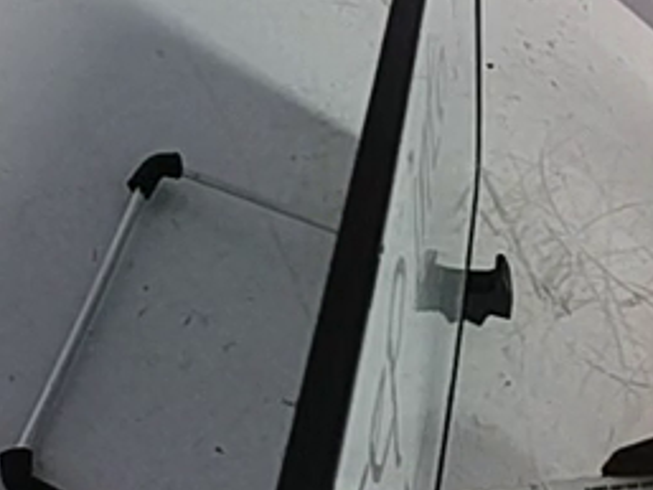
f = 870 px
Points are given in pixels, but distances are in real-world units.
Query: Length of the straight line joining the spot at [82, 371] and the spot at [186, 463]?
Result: 5.0 cm
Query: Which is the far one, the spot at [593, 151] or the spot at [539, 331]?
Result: the spot at [593, 151]
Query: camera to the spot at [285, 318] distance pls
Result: 35.5 cm
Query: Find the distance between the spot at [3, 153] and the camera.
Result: 34.2 cm
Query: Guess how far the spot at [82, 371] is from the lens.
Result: 30.5 cm
